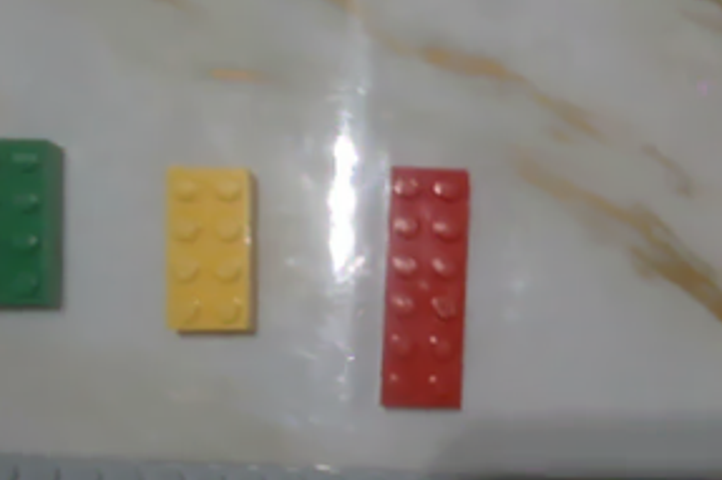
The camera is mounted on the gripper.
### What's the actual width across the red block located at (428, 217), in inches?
0.6 inches

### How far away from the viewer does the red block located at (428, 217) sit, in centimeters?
23.0 centimeters

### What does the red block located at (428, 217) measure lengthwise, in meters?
0.048 meters

